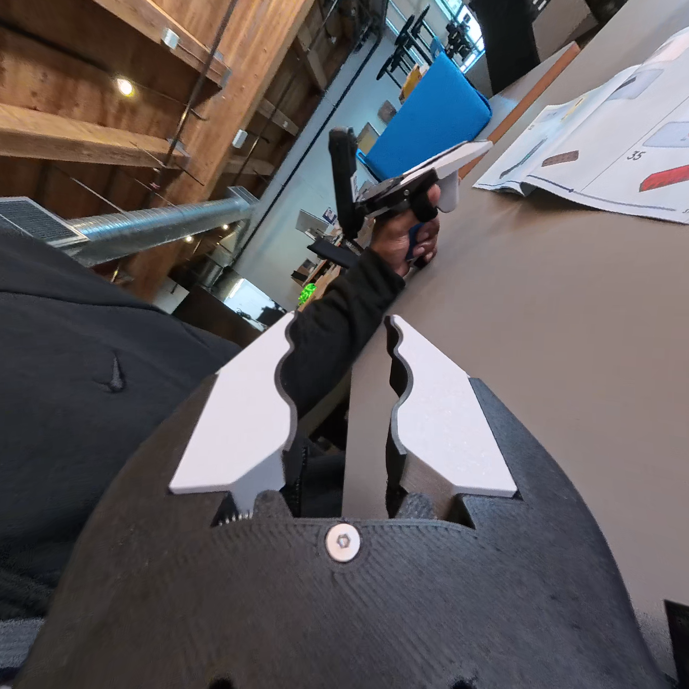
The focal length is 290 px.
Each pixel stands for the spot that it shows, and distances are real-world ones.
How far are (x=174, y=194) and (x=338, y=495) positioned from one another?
17.985 ft

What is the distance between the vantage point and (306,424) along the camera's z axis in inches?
18.13

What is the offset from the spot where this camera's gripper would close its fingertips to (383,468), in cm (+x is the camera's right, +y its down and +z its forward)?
(3.1, 10.9, 6.6)

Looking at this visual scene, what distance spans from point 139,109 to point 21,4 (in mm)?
1454

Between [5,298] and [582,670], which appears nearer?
[582,670]

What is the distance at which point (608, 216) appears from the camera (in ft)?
0.64

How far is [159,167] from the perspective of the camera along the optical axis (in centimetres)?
374.1

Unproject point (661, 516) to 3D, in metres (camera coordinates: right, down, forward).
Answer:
(0.104, 0.056, 0.095)

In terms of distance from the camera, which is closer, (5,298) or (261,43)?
(5,298)

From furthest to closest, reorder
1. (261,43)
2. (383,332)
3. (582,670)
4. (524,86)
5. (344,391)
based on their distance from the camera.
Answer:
1. (261,43)
2. (524,86)
3. (344,391)
4. (383,332)
5. (582,670)

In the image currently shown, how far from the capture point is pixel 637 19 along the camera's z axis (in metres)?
0.36

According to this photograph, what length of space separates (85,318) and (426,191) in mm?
373

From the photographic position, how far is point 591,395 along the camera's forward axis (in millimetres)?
134

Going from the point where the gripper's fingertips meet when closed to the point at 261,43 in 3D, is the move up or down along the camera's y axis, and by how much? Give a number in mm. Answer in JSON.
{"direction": "up", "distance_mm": 3764}

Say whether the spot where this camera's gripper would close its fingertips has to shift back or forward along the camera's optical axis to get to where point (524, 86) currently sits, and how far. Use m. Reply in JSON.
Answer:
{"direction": "forward", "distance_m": 0.768}

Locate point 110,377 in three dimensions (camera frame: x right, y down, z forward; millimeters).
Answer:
(-190, 27, 234)

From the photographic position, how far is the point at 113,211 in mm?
3806

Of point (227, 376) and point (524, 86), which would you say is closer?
point (227, 376)

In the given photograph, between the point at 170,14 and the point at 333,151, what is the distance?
4.37 metres

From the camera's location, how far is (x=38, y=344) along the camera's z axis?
22.0 cm

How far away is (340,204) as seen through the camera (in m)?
0.38

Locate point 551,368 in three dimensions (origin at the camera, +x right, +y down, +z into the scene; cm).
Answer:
(11.4, 1.3, 15.9)

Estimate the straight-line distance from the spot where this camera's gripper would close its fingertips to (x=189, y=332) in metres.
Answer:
0.25

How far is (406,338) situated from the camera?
11.5cm

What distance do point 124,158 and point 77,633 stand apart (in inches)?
176.52

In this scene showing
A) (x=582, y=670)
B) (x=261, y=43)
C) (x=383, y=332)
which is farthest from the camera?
(x=261, y=43)

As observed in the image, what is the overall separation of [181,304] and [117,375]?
2503mm
